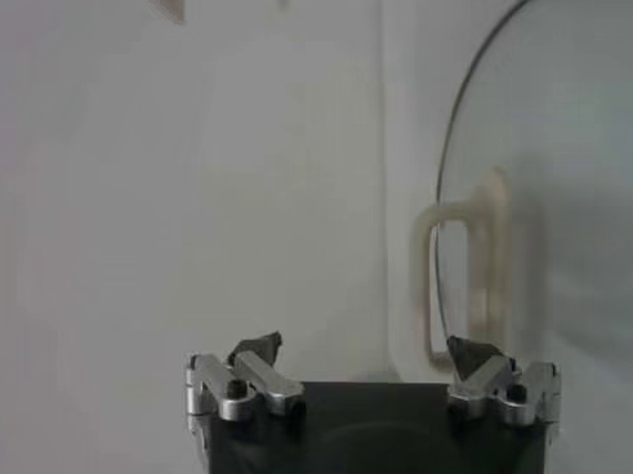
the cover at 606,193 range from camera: 16 cm
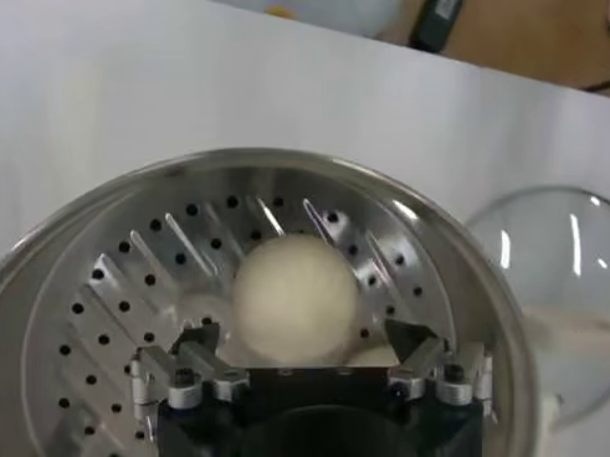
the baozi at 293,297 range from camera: 21 cm
